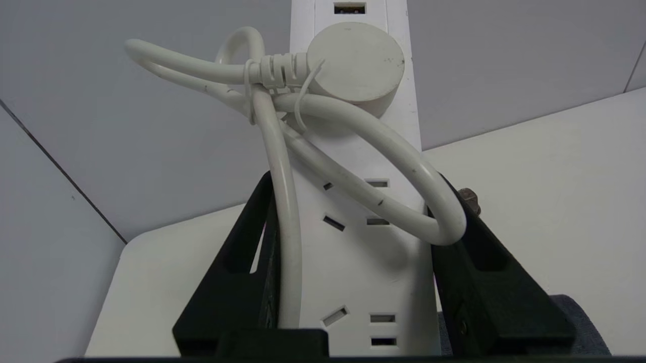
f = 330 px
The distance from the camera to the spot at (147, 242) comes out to 47.5 centimetres.
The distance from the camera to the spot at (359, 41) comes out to 14.8 centimetres.
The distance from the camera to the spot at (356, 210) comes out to 14.8 centimetres.
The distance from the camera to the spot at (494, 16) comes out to 39.8 centimetres.
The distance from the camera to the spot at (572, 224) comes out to 35.1 centimetres.
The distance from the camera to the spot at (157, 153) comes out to 41.5 centimetres.
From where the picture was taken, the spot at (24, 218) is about 33.1 centimetres away.
